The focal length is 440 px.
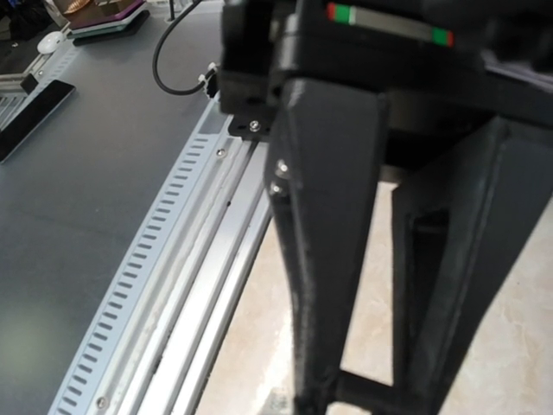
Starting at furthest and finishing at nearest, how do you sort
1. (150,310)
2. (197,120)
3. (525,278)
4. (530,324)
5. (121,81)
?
1. (121,81)
2. (197,120)
3. (150,310)
4. (525,278)
5. (530,324)

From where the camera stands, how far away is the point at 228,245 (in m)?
0.41

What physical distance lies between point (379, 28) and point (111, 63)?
663mm

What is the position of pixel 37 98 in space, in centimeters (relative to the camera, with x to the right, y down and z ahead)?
(-38.0, -17.6, 65.3)

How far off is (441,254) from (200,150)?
0.40m

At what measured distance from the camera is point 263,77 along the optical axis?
0.10 metres

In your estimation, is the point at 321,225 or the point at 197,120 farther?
the point at 197,120

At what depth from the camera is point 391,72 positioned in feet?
0.29

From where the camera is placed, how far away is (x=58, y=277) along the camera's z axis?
437mm

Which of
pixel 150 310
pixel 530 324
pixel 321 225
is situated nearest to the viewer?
pixel 321 225

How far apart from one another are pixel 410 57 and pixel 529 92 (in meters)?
0.03

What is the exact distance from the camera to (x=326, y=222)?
8.9 centimetres

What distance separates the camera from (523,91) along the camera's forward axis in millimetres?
91

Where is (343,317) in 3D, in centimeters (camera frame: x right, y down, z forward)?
(1.5, 2.4, 9.2)

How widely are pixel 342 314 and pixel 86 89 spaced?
2.144 ft

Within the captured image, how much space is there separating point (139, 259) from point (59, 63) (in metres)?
0.49

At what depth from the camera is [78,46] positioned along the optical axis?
0.73 meters

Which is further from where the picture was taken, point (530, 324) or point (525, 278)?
point (525, 278)

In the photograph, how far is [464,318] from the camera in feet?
0.31

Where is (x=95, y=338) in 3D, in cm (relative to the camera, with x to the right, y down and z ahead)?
(-16.4, 12.1, 38.4)

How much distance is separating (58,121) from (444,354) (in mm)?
644

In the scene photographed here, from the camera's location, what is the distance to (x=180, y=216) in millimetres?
440

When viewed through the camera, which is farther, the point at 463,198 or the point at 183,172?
the point at 183,172
